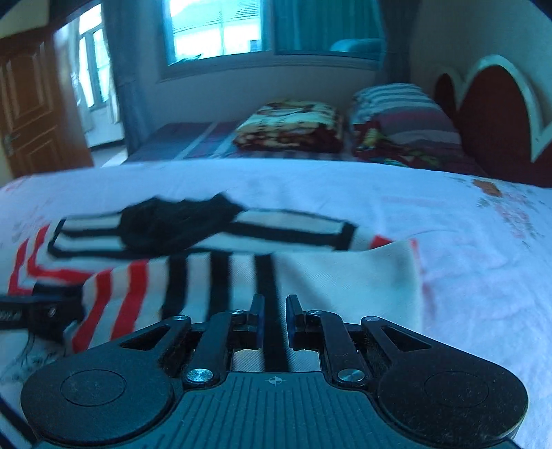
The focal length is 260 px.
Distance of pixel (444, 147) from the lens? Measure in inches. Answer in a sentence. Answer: From the viewpoint of this photo, pixel (444, 147) is 37.4in away.
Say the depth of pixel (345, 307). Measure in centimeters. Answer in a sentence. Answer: In camera coordinates, pixel (345, 307) has a depth of 17.6cm.
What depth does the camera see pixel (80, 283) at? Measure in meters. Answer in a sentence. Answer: Relative to the camera, pixel (80, 283) sits at a depth of 0.207m.
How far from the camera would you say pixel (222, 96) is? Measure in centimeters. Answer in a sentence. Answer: The depth of pixel (222, 96) is 161.2cm.
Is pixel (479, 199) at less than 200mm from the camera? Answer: no
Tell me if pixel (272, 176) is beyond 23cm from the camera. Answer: yes
